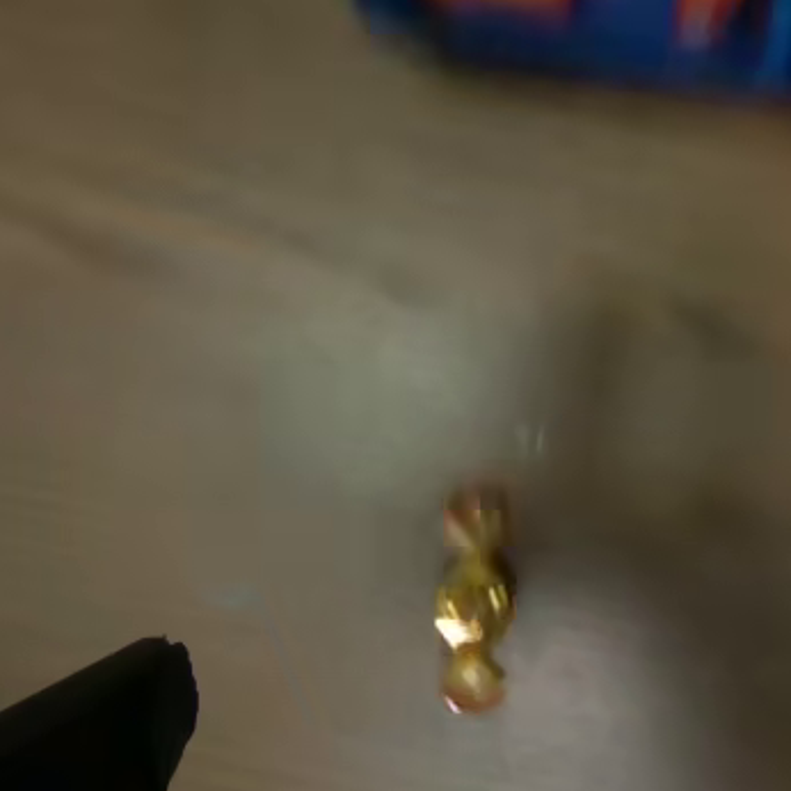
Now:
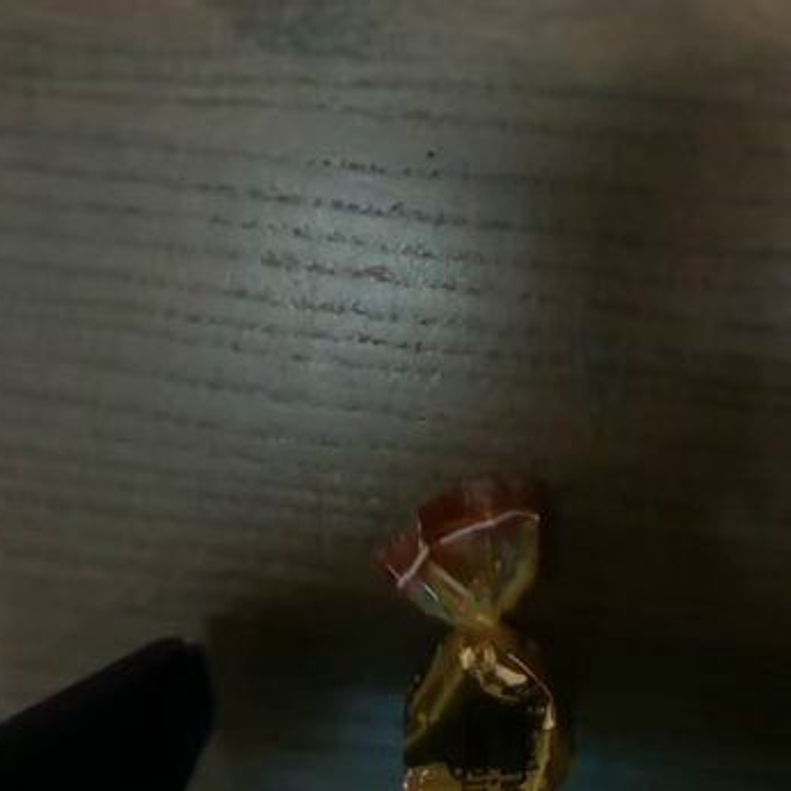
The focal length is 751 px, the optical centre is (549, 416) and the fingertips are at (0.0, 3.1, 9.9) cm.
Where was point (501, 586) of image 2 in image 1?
[484, 530]
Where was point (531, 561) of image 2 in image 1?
[498, 514]
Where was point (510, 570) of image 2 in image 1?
[488, 519]
